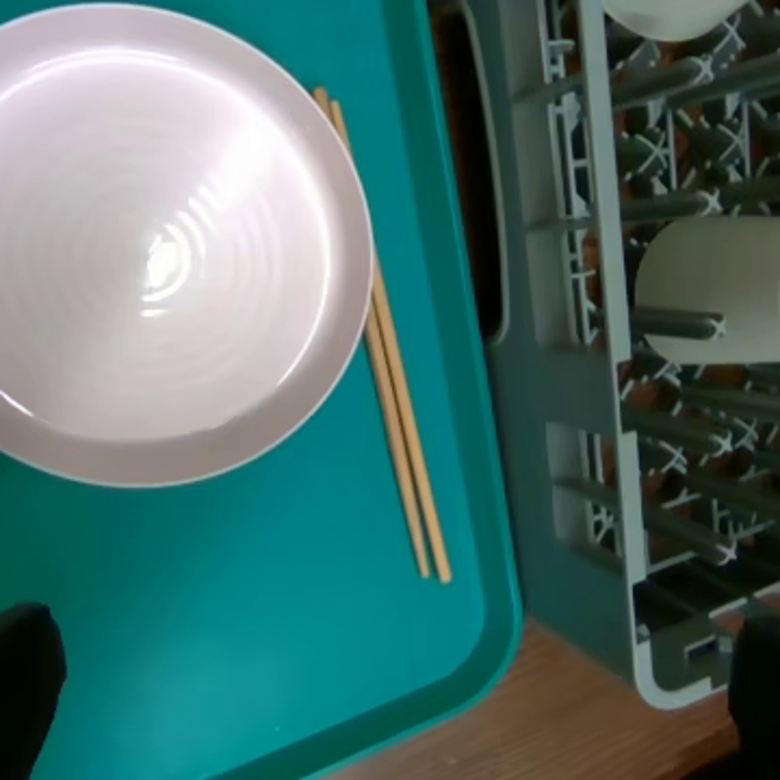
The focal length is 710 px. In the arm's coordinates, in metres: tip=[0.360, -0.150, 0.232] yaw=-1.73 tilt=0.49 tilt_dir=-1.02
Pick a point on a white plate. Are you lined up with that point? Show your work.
White plate: pixel (120, 230)
Spot straight below the gripper: (198, 396)
Offset right in the image ≈ -0.030 m
Offset up in the image ≈ 0.070 m
Image right, in the arm's axes = (cos(yaw), sin(yaw)) = (cos(-1.73), sin(-1.73)) = (-0.159, -0.987)
Image up, in the arm's axes = (-sin(yaw), cos(yaw)) = (0.987, -0.159)
Move = offset right · image right + offset up · image up = -0.030 · (-0.159, -0.987) + 0.070 · (0.987, -0.159) = (0.074, 0.018) m
New position = tip + move = (0.360, -0.150) + (0.074, 0.018) = (0.434, -0.132) m
Distance to move = √(0.074² + 0.018²) = 0.076 m
Lined up (within 0.02 m)? 0.076 ≥ 0.02, so no
